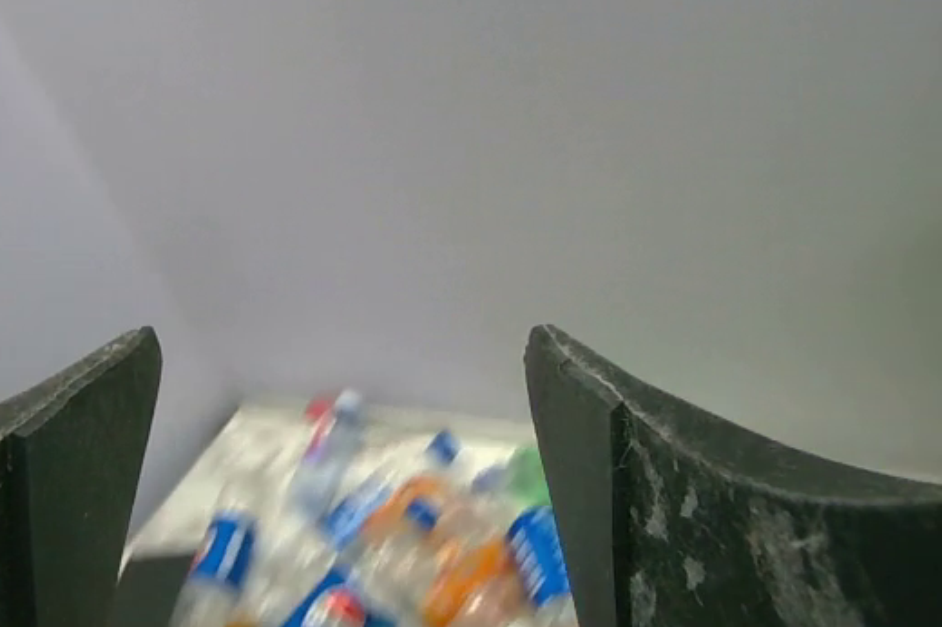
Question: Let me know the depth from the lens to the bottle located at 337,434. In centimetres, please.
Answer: 89.7 centimetres

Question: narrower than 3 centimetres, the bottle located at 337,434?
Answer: no

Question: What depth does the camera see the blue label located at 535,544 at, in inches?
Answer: 23.1 inches

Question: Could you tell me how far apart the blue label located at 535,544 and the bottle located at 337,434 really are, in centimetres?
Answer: 35.9 centimetres

